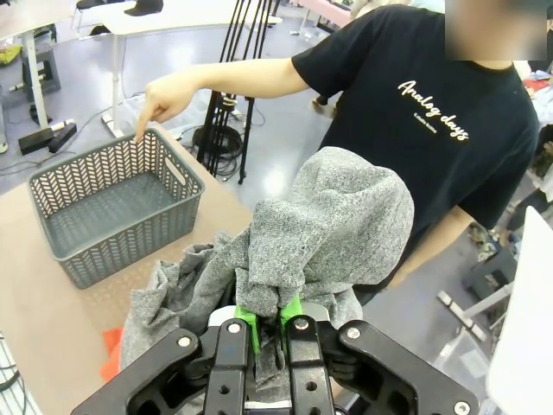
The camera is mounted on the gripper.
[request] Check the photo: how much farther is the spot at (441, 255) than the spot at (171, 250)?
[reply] 1521 mm.
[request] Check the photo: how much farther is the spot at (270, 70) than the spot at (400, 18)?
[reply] 133 mm.
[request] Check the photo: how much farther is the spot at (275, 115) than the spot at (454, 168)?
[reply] 2165 mm.
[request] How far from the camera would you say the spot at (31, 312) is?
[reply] 434 mm.
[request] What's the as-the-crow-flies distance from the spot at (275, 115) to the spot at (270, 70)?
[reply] 2135 mm.
